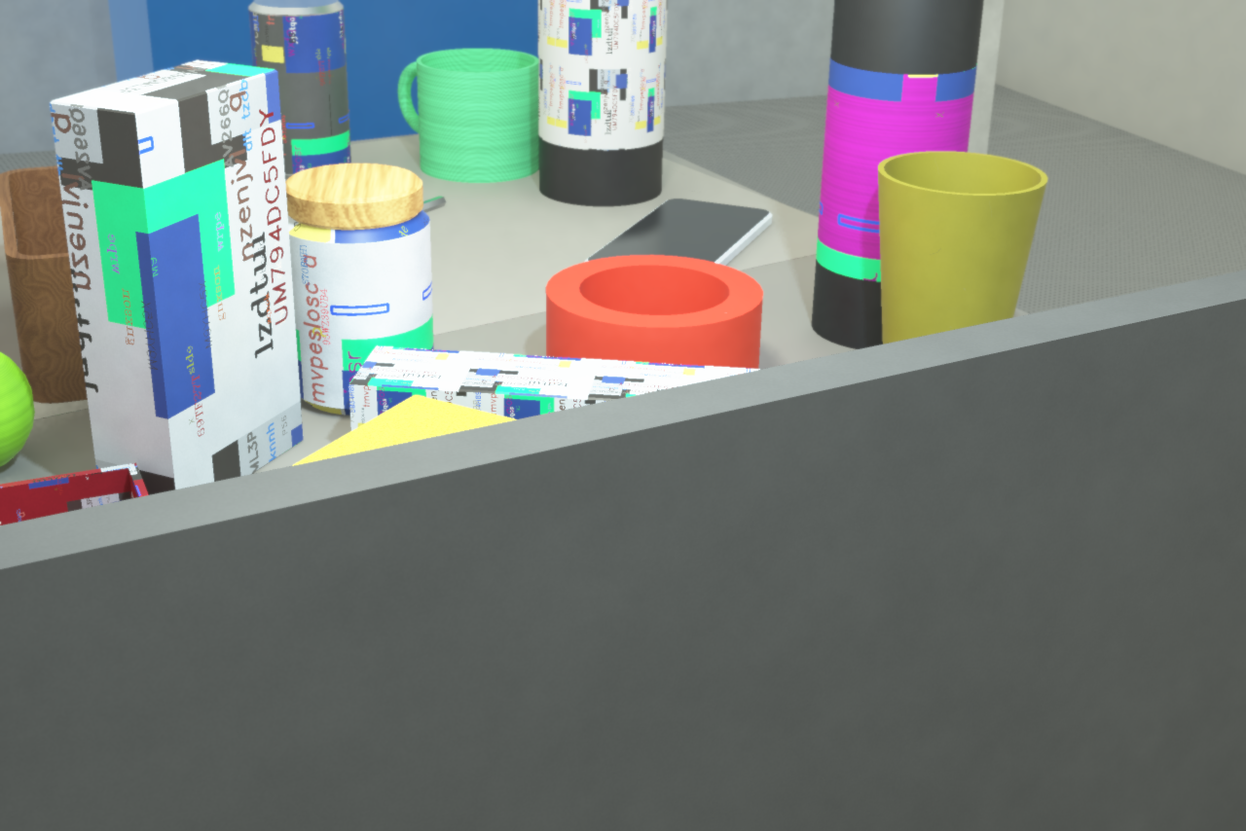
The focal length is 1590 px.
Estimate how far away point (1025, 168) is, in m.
0.79
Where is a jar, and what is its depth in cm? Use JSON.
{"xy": [356, 272], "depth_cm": 73.3}
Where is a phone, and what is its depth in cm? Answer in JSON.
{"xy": [690, 232], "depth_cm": 102.1}
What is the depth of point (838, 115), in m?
0.83
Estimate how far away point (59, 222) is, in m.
0.90
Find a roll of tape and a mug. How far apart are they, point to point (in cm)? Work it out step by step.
Roll of tape: at (655, 295), depth ≈ 84.2 cm
Mug: at (474, 114), depth ≈ 112.8 cm
Gap across the image ≈ 19.4 cm
Depth gap = 112.8 - 84.2 = 28.6 cm
Straight-line distance = √(gap across the image² + depth gap²) = √(19.4² + 28.6²) = 34.6 cm
